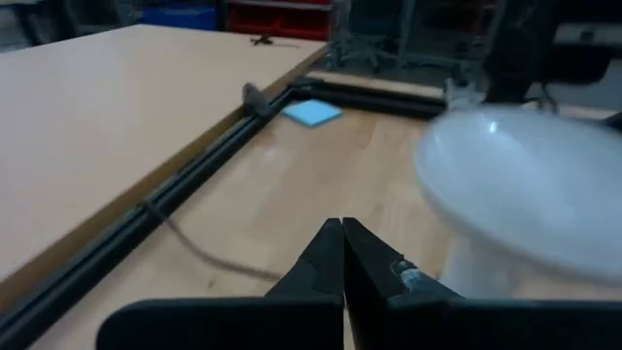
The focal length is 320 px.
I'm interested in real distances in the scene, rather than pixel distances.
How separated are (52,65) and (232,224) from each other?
672 mm

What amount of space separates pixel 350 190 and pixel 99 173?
0.29 metres

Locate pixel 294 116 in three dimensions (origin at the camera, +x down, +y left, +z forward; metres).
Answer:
(-0.099, 0.029, 0.508)

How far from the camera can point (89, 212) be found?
31.4 centimetres

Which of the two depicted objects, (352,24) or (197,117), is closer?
(197,117)

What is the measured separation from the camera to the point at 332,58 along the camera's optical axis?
2.99m

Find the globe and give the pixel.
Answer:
(525, 190)

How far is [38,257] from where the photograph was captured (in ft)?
0.89

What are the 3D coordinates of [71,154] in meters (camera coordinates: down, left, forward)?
(-0.030, 0.310, 0.399)

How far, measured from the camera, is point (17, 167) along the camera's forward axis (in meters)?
0.37

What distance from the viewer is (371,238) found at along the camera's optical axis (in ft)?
0.29

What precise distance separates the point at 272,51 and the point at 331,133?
457 mm

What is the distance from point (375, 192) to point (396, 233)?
6.4cm

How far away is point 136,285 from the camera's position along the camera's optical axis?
25.4 cm

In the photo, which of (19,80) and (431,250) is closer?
(431,250)

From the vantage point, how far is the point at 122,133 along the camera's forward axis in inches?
17.54

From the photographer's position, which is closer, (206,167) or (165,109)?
(206,167)

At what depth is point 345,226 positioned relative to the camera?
9.8 cm
